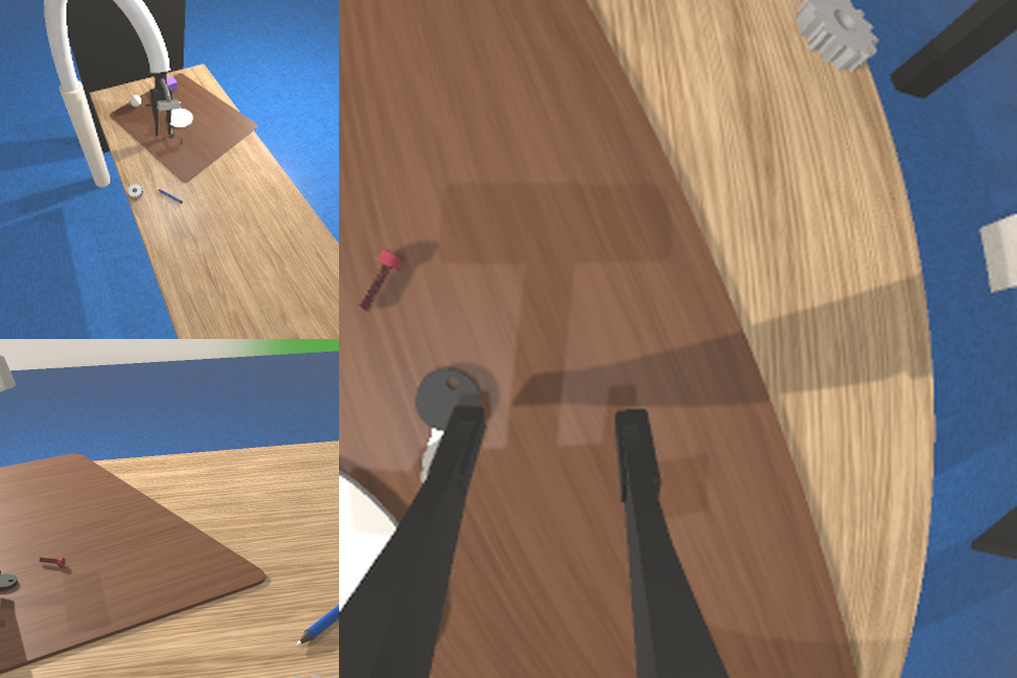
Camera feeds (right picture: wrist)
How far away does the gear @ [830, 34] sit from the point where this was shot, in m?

Maybe 0.188 meters.

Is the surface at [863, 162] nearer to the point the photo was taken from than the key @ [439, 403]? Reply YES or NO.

NO.

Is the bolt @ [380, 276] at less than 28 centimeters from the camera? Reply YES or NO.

YES.

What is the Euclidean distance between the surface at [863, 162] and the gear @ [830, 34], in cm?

6.9 centimeters or so.

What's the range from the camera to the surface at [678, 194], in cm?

About 16.3 centimeters.

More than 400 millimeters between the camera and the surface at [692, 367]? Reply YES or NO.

NO.

